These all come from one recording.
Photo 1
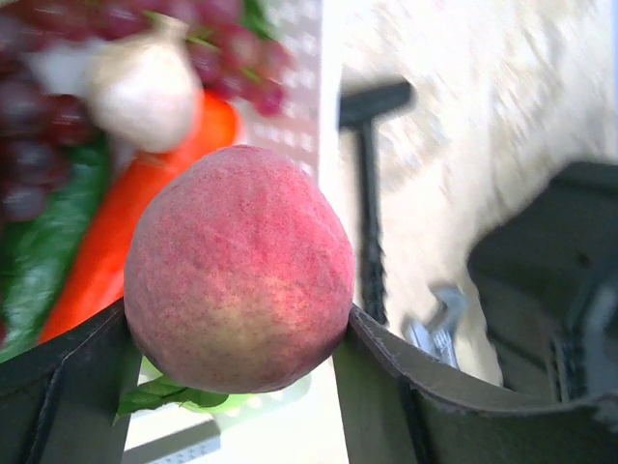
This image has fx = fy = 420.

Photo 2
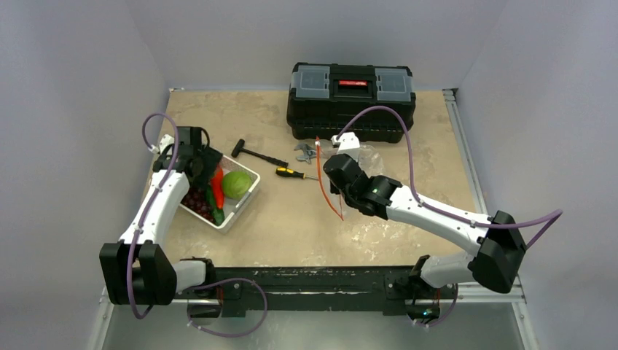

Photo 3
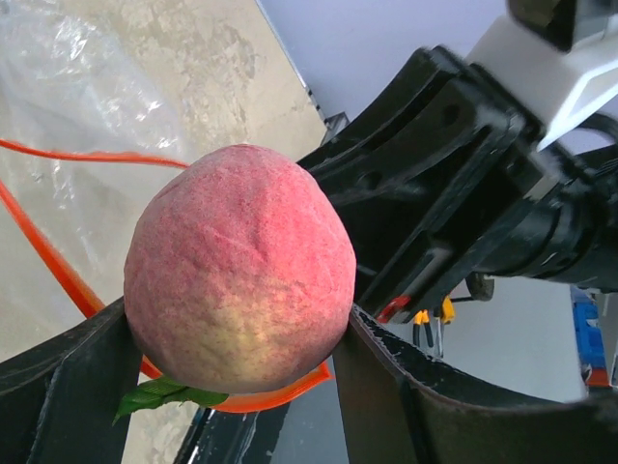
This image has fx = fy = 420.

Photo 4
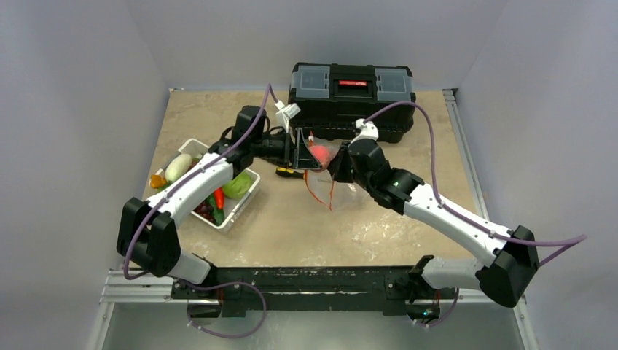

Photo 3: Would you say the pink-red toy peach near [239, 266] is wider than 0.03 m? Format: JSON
{"result": true}
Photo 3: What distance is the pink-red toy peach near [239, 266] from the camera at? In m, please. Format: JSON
{"result_m": 0.099}
